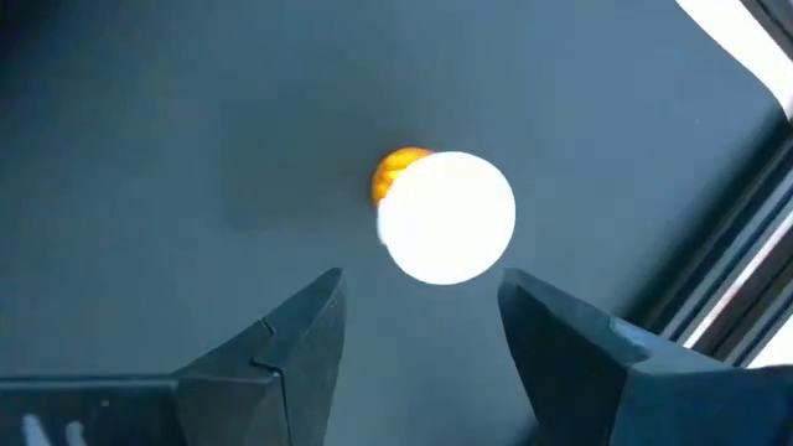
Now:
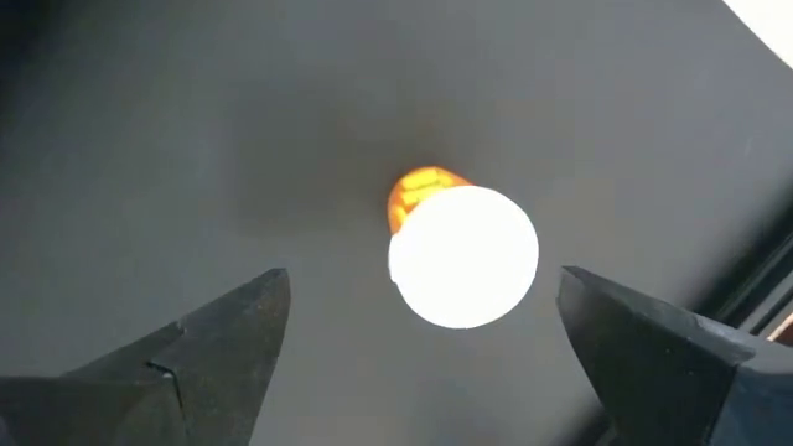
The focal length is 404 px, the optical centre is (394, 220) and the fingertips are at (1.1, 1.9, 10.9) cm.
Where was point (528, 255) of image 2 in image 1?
[504, 216]
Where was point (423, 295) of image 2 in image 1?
[412, 254]
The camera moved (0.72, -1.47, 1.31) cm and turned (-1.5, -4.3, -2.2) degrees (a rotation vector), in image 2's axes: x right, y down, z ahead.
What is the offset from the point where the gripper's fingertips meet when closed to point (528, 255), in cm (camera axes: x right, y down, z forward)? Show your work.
Same point in image 1: (504, 216)
Lens distortion: small
Without the rotation = (504, 216) rotated by (1.5, 4.3, 2.2) degrees = (538, 210)
Disparity in y = 210 - 255 = -45 px
Pixels from centre = 210 - 220 = -10 px
Depth = (focal length * move down - pixels from centre * move ahead) / disparity = (404 * (-1.47) - (-10) * 1.31) / (-45) = (-593.88 - (-13.1)) / (-45) = -580.78 / (-45) = 12.9 cm
Right of the camera = (x - centre x) * depth / focal length = (528 - 394) * 12.9 / 404 = 4.3 cm
Down from the camera = (y - centre y) * depth / focal length = (255 - 220) * 12.9 / 404 = 1.1 cm
From the fingertips = (right, down, depth) - fingertips = (4.3, 1.1, 12.9) - (1.1, 1.9, 10.9) = (3.2, -0.8, 2.0) cm
Between the fingers? no
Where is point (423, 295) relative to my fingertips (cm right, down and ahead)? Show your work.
Same point in image 1: (412, 254)
Lens distortion: small
Without the rotation = (412, 254) rotated by (1.5, 4.3, 2.2) degrees = (441, 245)
Disparity in y = 245 - 295 = -50 px
Pixels from centre = 245 - 220 = 25 px
Depth = (focal length * move down - pixels from centre * move ahead) / disparity = (404 * (-1.47) - 25 * 1.31) / (-50) = (-593.88 - 32.75) / (-50) = -626.63 / (-50) = 12.5 cm
Right of the camera = (x - centre x) * depth / focal length = (423 - 394) * 12.5 / 404 = 0.9 cm
Down from the camera = (y - centre y) * depth / focal length = (295 - 220) * 12.5 / 404 = 2.3 cm
From the fingertips = (right, down, depth) - fingertips = (0.9, 2.3, 12.5) - (1.1, 1.9, 10.9) = (-0.2, 0.4, 1.6) cm
Between the fingers? maybe
